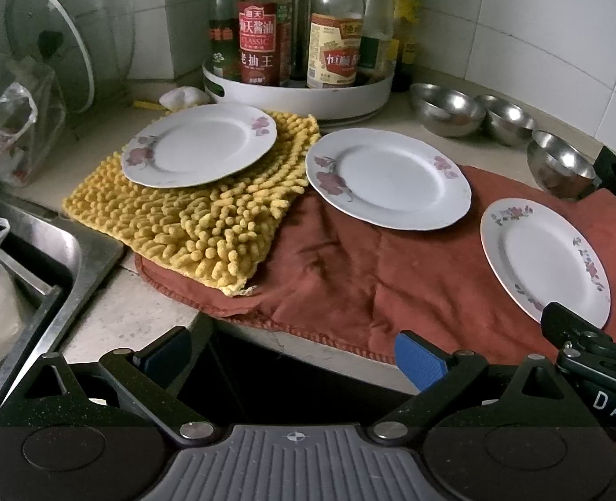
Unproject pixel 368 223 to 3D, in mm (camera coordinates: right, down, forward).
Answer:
(54, -24, 293)

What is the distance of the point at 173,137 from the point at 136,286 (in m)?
0.205

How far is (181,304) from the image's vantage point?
0.229m

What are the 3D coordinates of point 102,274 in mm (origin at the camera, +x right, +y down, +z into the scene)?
(-169, 20, 233)

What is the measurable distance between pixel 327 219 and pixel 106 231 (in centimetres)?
20.0

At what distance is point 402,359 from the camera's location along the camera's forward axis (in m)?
0.132

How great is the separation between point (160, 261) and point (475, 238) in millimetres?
280

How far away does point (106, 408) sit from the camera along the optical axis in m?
0.059

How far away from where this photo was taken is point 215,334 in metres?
0.242

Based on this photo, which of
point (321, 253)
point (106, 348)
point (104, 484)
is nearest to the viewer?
point (104, 484)

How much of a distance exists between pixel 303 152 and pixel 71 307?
0.269 meters

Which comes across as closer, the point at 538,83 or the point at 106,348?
the point at 106,348

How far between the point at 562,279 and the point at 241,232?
1.023 feet

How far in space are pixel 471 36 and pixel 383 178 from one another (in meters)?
0.419

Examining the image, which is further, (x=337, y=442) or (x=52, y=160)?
(x=52, y=160)

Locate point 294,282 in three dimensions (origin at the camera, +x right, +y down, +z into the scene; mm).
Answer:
(-10, 23, 237)

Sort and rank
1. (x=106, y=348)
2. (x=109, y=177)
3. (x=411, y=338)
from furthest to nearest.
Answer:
(x=109, y=177), (x=106, y=348), (x=411, y=338)

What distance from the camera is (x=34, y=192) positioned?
31.6 centimetres

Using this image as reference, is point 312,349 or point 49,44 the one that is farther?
point 49,44

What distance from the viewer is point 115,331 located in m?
0.209

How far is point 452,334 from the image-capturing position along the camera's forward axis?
219 millimetres

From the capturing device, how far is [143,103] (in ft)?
1.502

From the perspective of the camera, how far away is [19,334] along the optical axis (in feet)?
0.695
